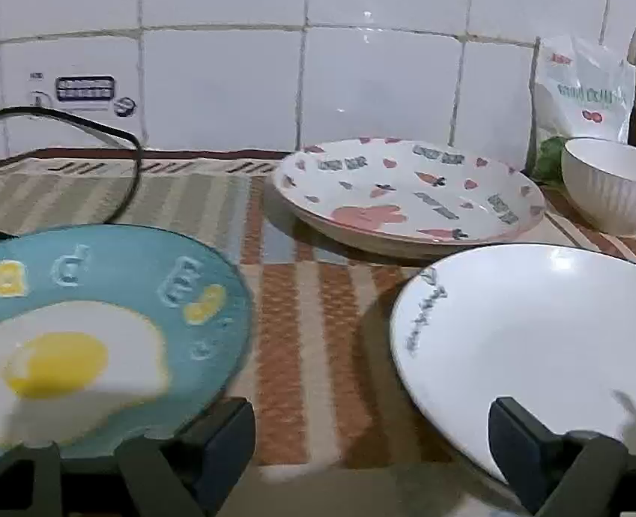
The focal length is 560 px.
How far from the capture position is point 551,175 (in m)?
0.521

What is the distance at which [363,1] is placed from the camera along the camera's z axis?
1.560 ft

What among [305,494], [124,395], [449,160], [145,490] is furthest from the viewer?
[449,160]

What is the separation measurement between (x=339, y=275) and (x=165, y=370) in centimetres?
13.1

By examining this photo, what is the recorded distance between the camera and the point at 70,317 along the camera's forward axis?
0.285m

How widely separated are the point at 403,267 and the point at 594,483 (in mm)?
283

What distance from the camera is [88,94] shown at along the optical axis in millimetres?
498

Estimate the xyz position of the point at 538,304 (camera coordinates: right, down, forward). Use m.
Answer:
(0.125, 0.026, 0.299)

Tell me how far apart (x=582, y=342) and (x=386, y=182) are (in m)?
0.234

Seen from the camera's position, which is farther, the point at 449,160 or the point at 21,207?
the point at 449,160

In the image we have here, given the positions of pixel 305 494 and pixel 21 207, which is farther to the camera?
pixel 21 207

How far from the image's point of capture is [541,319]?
297 mm

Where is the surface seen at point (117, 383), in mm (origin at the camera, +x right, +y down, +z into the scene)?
(-95, 58, 247)

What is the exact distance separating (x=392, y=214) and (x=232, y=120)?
0.201 meters

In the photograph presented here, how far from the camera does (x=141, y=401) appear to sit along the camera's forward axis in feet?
0.782

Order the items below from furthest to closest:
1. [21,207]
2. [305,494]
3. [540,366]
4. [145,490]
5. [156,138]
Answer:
[156,138]
[21,207]
[540,366]
[305,494]
[145,490]

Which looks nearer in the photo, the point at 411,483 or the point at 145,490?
the point at 145,490

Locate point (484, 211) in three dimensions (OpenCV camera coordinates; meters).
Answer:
(0.130, -0.037, 0.424)

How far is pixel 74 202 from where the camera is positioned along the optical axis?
1.400ft

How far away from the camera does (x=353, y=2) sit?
47.6 cm

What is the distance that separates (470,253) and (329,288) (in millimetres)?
85

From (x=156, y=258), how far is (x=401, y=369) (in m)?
0.162

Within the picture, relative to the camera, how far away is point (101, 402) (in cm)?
23.5
